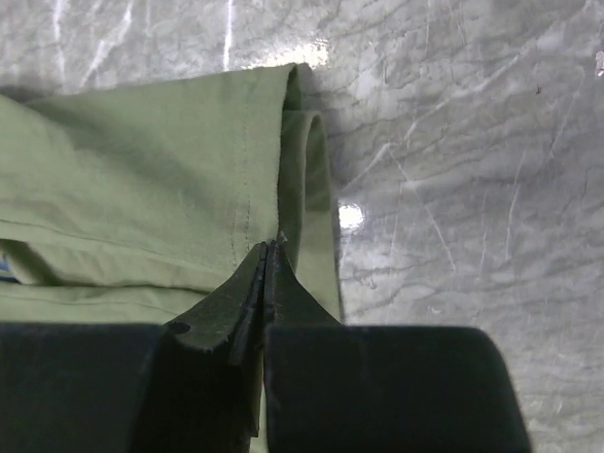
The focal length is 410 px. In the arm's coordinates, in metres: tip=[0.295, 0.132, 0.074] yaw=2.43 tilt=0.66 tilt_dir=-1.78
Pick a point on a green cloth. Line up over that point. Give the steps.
Green cloth: pixel (120, 196)
Spot straight below the gripper: (304, 217)
Gap right in the image ≈ -0.109 m
Gap up in the image ≈ -0.001 m
Image right, in the arm's axes = (cos(yaw), sin(yaw)) = (cos(2.43), sin(2.43)) = (-0.757, 0.653)
Image up, in the arm's axes = (-sin(yaw), cos(yaw)) = (-0.653, -0.757)
Move = gap right · image right + gap up · image up = -0.109 · (-0.757, 0.653) + (-0.001) · (-0.653, -0.757) = (0.083, -0.070) m
Target = tip + move = (0.295, 0.132) + (0.083, -0.070) = (0.378, 0.062) m
Length of the move = √(0.083² + (-0.070)²) = 0.109 m
Lined up before the move (within 0.02 m)? 0.109 ≥ 0.02, so no
